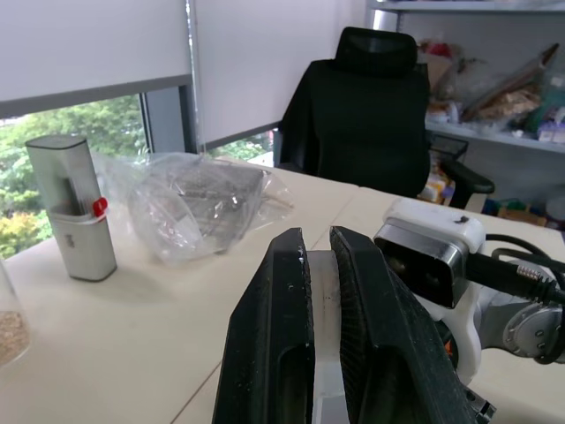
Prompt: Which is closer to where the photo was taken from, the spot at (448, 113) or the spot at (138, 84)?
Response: the spot at (138, 84)

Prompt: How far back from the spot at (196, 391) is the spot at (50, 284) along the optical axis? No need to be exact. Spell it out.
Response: one hundred seventeen millimetres

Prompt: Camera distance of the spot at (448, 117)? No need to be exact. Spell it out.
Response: one thousand five hundred twelve millimetres

